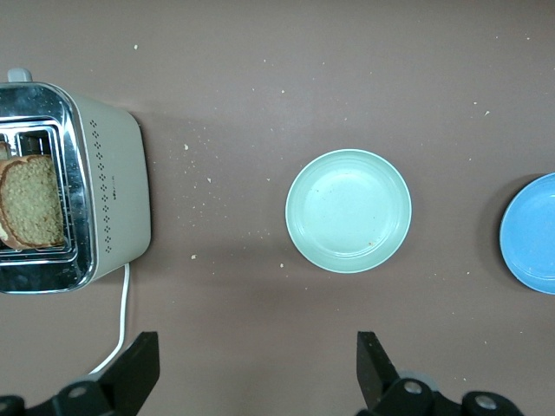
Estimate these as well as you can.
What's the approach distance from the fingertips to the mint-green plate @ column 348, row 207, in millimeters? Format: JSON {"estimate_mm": 386}
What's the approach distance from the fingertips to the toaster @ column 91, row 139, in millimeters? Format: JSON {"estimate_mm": 249}
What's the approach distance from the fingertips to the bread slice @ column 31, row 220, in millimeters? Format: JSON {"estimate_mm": 212}
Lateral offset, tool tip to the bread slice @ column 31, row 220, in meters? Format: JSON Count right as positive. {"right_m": -0.269}
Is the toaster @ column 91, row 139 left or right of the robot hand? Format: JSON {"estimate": "left"}
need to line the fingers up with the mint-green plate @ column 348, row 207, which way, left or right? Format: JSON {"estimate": "right"}
